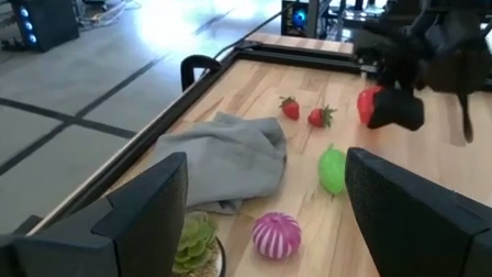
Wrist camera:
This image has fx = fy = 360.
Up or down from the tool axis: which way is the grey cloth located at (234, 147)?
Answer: down
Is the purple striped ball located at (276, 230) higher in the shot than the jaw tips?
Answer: no
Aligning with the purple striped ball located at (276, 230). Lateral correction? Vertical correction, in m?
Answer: 0.038 m to the right / 0.214 m down
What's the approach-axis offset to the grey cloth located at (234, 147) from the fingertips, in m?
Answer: 0.361 m
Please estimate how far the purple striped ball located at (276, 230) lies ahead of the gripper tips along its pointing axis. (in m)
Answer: 0.230 m
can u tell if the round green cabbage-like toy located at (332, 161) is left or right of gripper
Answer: right
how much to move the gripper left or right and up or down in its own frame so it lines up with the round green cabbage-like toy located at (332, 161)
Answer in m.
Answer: 0.128 m to the right / 0.188 m down
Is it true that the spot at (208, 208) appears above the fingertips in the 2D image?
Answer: no
